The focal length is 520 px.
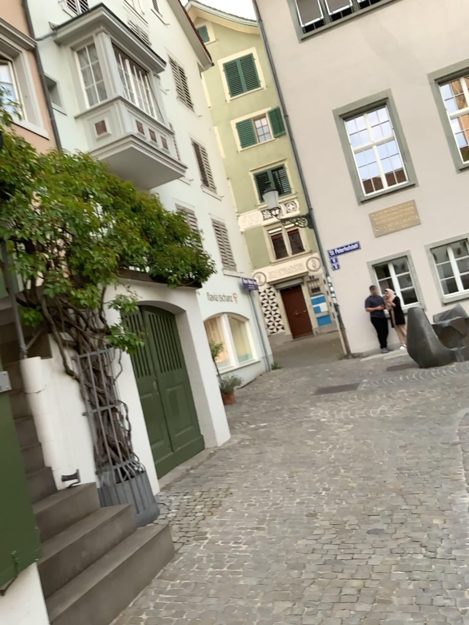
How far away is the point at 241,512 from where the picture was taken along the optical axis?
166 inches

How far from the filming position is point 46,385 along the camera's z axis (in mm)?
4023

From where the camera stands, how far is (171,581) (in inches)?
129

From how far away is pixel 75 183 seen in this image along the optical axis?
4.44 meters

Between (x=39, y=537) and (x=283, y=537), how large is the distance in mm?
1610

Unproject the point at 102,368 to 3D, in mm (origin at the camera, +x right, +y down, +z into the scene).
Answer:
(-1160, 506, 4582)

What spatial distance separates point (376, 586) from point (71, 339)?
2879 millimetres

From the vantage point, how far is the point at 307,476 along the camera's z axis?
4.87 metres

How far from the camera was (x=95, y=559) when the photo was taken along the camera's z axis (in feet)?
10.4

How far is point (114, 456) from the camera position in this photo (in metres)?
4.43

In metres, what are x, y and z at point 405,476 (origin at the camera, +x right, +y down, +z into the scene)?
(1.44, 1.40, 4.45)

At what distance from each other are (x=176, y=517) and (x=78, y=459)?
93 centimetres

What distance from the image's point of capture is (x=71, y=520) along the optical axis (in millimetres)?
3354

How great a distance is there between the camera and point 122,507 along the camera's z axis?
12.2 feet

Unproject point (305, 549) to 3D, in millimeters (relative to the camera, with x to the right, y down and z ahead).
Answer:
(453, 1545, 3395)
